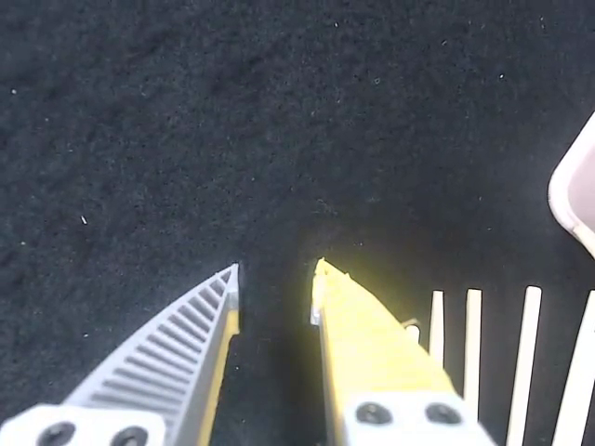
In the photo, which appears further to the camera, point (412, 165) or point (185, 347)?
point (412, 165)

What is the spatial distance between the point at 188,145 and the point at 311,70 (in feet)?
0.205

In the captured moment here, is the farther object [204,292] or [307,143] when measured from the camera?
[307,143]

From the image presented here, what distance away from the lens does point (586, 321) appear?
0.187 metres

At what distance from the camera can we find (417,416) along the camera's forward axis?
0.075 metres

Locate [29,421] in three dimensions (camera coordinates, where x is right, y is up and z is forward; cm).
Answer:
(-4.1, -3.2, 6.6)

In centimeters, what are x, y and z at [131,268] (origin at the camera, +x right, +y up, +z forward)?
(-6.0, -2.0, 16.3)

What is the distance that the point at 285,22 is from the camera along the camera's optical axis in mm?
184

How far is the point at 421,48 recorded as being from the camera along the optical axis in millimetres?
192

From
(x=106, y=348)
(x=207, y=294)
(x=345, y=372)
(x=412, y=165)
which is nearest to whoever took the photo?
(x=345, y=372)

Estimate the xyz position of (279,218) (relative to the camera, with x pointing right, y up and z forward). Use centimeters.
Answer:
(-0.3, -0.1, 17.3)

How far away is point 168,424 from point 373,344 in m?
0.050

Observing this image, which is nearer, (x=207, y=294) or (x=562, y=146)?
(x=207, y=294)

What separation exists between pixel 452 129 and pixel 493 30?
0.054m

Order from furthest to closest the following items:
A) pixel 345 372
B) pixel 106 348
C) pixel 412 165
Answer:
pixel 412 165 → pixel 106 348 → pixel 345 372

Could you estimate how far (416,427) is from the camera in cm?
7.2

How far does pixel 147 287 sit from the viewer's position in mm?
163

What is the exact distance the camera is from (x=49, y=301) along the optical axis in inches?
6.19

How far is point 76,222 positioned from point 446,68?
0.171 m

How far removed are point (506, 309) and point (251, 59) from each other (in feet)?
0.501

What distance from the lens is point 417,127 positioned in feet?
0.614

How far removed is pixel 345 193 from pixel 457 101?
0.068 metres

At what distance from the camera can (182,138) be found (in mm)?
171
